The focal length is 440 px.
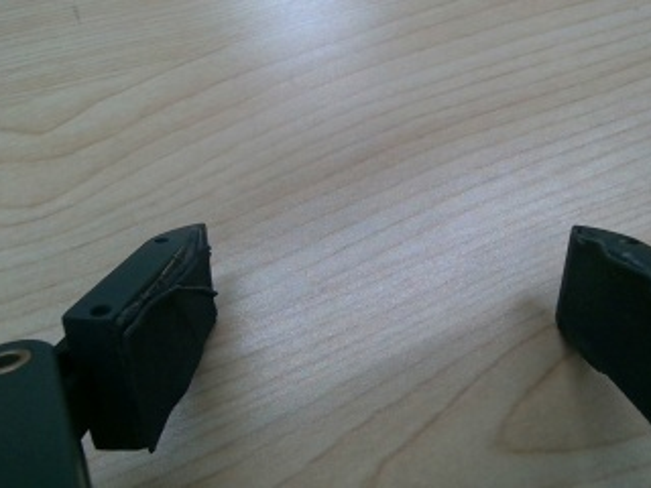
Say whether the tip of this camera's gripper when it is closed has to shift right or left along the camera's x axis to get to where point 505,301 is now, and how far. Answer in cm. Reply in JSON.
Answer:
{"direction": "right", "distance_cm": 2.8}

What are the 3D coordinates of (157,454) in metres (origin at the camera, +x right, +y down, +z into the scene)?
(-0.034, 0.043, 0.091)

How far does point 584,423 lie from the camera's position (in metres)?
0.089

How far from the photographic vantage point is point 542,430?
0.089m

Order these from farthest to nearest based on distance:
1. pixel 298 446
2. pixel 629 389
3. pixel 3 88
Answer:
pixel 3 88, pixel 298 446, pixel 629 389

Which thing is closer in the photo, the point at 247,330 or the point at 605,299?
the point at 605,299

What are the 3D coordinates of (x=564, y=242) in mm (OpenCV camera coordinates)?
(59, 0, 107)

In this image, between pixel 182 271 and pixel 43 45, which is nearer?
pixel 182 271

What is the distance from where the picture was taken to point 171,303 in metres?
0.071

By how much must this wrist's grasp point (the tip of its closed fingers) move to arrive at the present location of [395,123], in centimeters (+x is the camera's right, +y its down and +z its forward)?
(0.6, -4.2, 1.2)

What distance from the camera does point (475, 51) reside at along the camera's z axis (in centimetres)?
13.6

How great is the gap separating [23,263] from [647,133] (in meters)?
0.169

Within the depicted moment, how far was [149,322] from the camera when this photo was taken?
0.065 metres

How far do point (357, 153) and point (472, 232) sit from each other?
38 mm

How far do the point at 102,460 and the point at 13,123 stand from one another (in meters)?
0.100

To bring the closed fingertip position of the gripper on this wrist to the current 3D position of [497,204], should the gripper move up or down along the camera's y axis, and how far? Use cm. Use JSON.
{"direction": "up", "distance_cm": 1.8}

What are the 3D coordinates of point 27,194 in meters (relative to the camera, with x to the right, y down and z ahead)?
(-0.079, -0.013, 0.120)

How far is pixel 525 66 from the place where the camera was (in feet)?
0.435

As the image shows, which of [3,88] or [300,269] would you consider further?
[3,88]

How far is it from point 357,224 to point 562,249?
0.051 metres

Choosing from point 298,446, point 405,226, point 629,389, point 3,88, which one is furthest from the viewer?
point 3,88

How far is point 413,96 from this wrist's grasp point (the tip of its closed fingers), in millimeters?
55

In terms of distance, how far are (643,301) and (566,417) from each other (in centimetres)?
4.0

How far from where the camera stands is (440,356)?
0.316ft

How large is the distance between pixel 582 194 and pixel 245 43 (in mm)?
110

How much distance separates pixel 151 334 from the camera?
0.065 m

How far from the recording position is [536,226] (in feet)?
0.357
